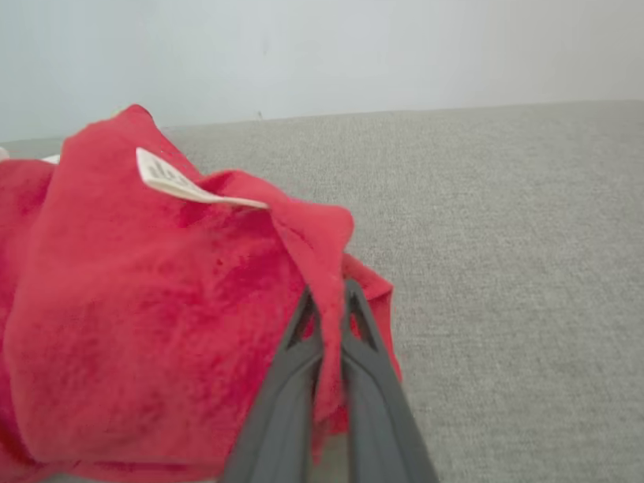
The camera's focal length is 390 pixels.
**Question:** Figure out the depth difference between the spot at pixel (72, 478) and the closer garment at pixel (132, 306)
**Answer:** 1.0 inches.

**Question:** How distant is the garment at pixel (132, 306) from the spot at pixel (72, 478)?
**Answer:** 2.9 inches.

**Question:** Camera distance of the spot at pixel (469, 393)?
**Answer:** 5.4 inches.

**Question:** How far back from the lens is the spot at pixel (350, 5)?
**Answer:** 19.6 inches.

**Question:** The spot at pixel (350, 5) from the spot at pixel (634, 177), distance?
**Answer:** 16.3 inches.

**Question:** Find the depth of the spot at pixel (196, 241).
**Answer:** 4.5 inches.

